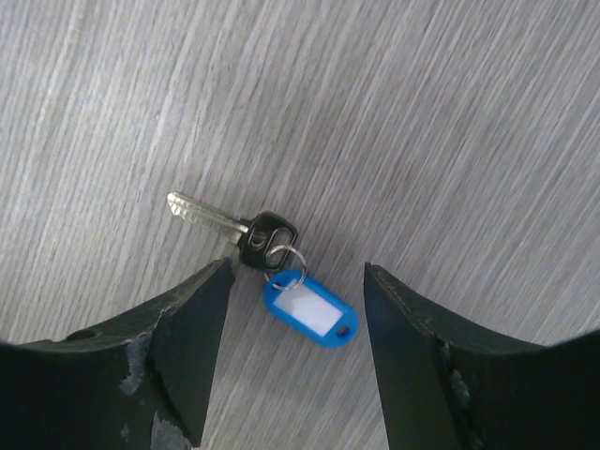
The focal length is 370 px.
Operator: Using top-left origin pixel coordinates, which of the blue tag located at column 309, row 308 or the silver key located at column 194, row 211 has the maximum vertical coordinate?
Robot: the blue tag
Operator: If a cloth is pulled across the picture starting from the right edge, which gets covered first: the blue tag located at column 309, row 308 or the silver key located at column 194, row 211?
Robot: the blue tag
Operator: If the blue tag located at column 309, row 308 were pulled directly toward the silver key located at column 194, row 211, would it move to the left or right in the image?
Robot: left
